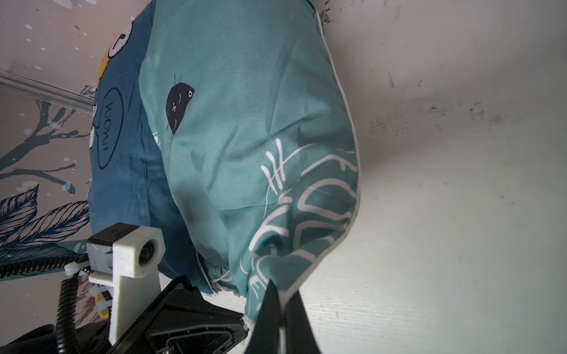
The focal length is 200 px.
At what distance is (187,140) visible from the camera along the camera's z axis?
0.221 m

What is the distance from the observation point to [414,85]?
247 millimetres

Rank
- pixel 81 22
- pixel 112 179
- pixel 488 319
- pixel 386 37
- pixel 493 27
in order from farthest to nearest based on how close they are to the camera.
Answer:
pixel 81 22, pixel 112 179, pixel 386 37, pixel 493 27, pixel 488 319

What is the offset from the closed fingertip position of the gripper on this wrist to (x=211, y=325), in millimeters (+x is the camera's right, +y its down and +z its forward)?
(-58, 63, 67)

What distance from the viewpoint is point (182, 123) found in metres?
0.230

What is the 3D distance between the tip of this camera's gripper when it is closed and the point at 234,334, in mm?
112

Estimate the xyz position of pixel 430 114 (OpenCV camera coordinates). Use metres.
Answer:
(0.176, -0.067, 0.235)

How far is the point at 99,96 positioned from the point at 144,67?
27.2cm

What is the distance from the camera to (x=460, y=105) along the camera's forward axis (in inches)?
8.67

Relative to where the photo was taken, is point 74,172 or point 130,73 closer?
point 130,73

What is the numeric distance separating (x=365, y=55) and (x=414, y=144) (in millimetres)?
140

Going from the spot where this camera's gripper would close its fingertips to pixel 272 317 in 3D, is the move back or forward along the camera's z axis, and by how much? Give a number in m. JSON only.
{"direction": "back", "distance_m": 0.026}

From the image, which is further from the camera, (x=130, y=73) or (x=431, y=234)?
(x=130, y=73)

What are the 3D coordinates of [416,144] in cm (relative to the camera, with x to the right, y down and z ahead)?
(16.3, -3.5, 23.8)

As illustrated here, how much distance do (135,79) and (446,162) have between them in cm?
56.0

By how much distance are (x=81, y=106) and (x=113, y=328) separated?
886 millimetres

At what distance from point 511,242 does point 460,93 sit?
149 mm

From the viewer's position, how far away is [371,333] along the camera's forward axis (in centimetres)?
24.0

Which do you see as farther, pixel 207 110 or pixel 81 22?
pixel 81 22

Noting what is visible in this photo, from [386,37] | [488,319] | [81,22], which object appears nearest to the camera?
[488,319]

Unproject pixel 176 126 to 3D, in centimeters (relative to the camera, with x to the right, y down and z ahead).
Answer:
(-12.6, -5.5, 24.0)

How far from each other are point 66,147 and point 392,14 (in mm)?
977

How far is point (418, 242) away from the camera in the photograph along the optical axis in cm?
22.5

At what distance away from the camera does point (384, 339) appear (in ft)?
0.762

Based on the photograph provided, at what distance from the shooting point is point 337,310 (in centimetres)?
26.5

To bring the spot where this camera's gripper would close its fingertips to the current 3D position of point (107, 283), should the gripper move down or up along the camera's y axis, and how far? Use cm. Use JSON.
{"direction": "down", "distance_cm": 2.8}

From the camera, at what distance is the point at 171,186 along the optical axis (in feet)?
0.874
